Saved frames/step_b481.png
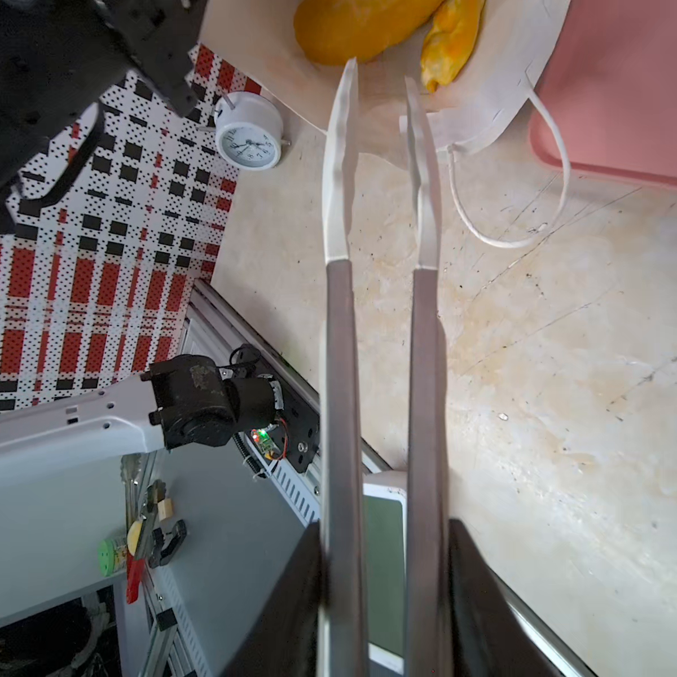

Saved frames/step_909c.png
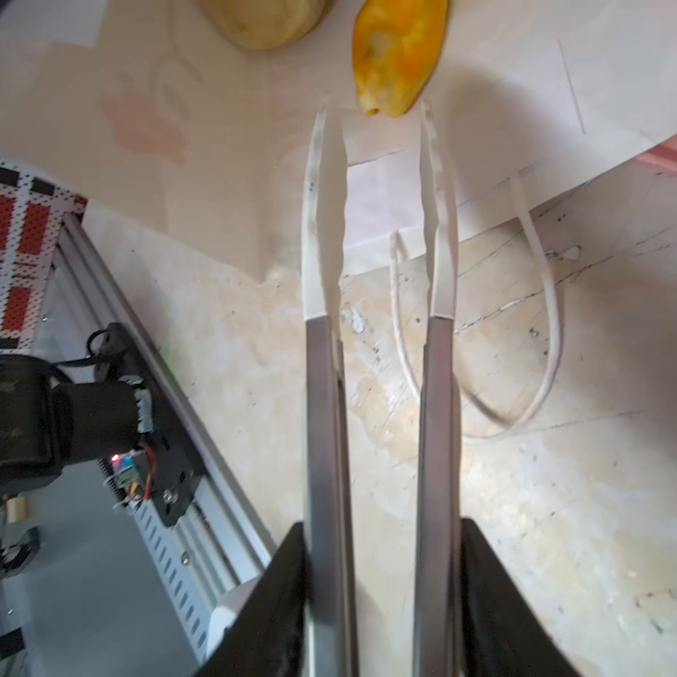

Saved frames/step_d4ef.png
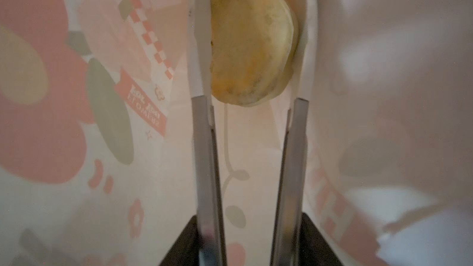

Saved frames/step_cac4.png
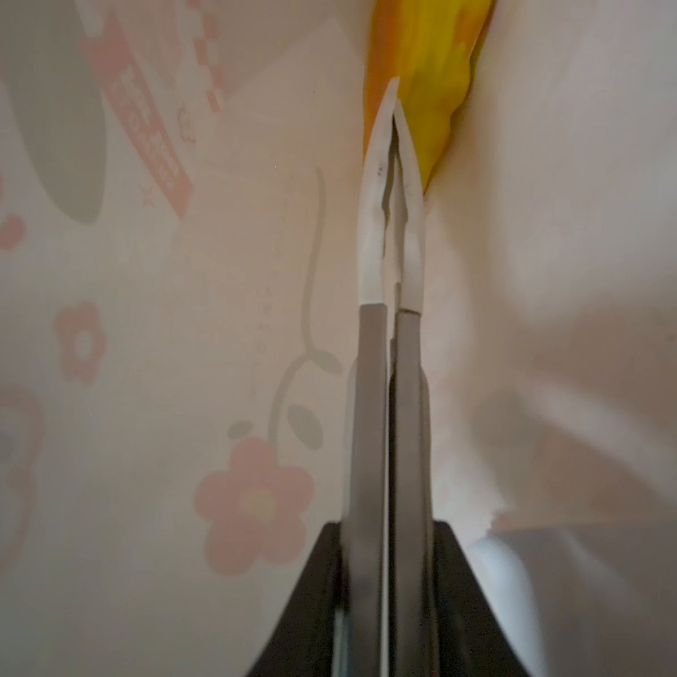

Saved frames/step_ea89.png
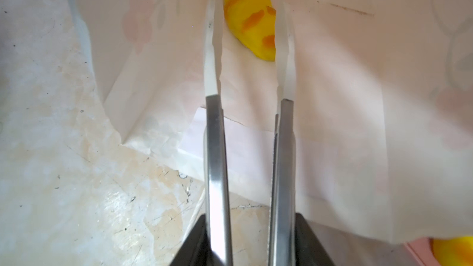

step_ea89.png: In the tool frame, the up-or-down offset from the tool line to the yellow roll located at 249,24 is 3 in up.
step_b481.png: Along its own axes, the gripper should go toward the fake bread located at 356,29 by 0 in to the left and 6 in up.
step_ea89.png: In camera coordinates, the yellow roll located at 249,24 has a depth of 9 in.
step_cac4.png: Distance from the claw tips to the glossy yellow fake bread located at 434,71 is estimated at 7 in.
